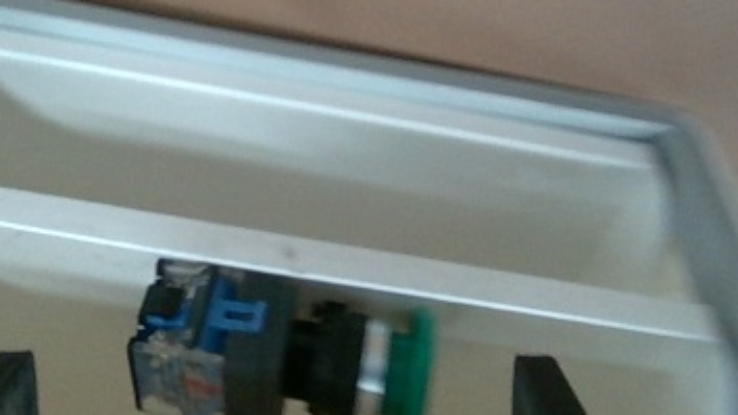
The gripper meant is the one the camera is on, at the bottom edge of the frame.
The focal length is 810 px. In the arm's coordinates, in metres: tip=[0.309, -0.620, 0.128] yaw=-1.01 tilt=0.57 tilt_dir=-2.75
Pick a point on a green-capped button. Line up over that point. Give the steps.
Green-capped button: pixel (278, 361)
Spot straight below the gripper: (335, 27)
Offset right in the picture: about -0.005 m
Offset up in the picture: about -0.028 m
Picture right, in the arm's axes = (cos(yaw), sin(yaw)) = (cos(-1.01), sin(-1.01)) = (0.532, -0.847)
Picture up, in the arm's axes = (-sin(yaw), cos(yaw)) = (0.847, 0.532)
Move = offset right * picture right + offset up * picture up = -0.005 * (0.532, -0.847) + (-0.028) * (0.847, 0.532) = (-0.026, -0.011) m
Goal = tip + move = (0.309, -0.620) + (-0.026, -0.011) = (0.283, -0.631) m
Length of the move = sqrt((-0.026)^2 + (-0.011)^2) = 0.028 m
Lined up before moving (within 0.02 m)? 0.028 >= 0.02, so no
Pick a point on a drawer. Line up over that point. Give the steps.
Drawer: pixel (238, 149)
Spot straight below the gripper: (335, 27)
Offset right in the picture: about -0.032 m
Offset up in the picture: about -0.036 m
Picture right, in the arm's axes = (cos(yaw), sin(yaw)) = (cos(-1.01), sin(-1.01)) = (0.532, -0.847)
Picture up, in the arm's axes = (-sin(yaw), cos(yaw)) = (0.847, 0.532)
Move = offset right * picture right + offset up * picture up = -0.032 * (0.532, -0.847) + (-0.036) * (0.847, 0.532) = (-0.048, 0.008) m
Goal = tip + move = (0.309, -0.620) + (-0.048, 0.008) = (0.261, -0.612) m
Length of the move = sqrt((-0.048)^2 + 0.008^2) = 0.049 m
Lined up before moving (within 0.02 m)? 0.049 >= 0.02, so no
